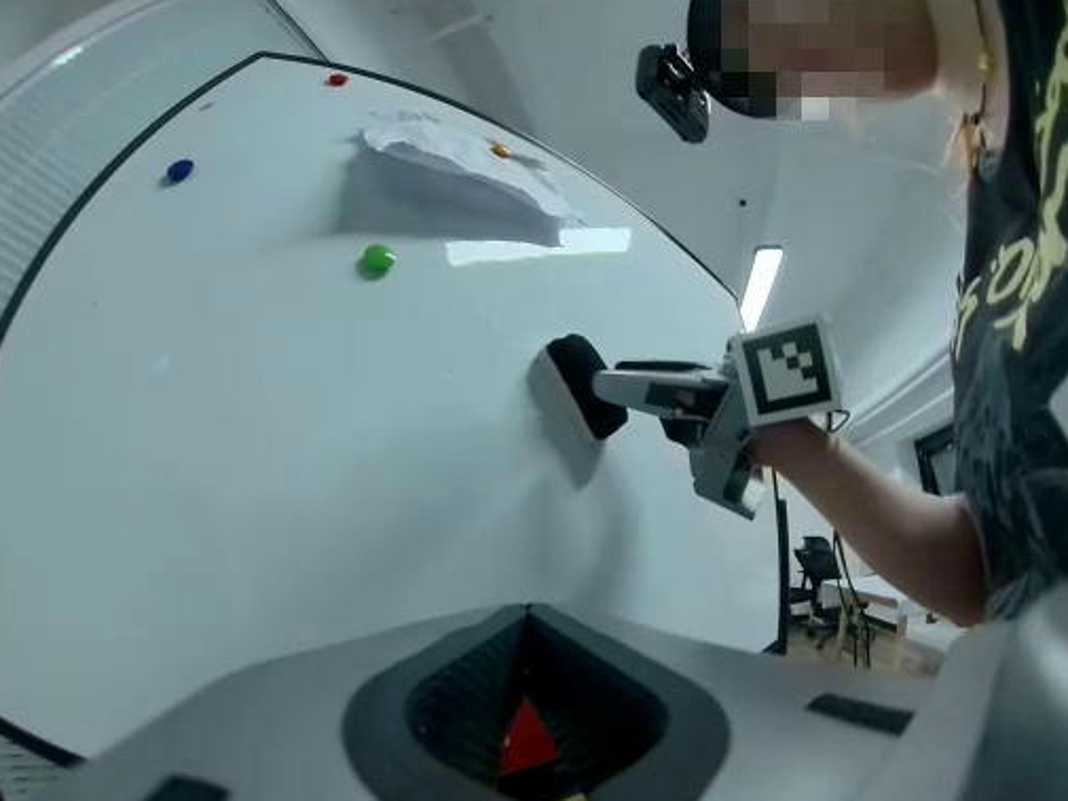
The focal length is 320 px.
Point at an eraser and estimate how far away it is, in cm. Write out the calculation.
Pixel: (578, 381)
Opposite edges: (563, 337), (614, 431)
Apparent span = sqrt((614 - 563)^2 + (431 - 337)^2) = 107 px
Physical span: about 11.0 cm
Depth = focal length * physical span / apparent span = 320 * 11.0 / 107 = 32.9 cm
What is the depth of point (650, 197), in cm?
216.2
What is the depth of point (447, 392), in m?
0.274
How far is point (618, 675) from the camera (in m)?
0.065
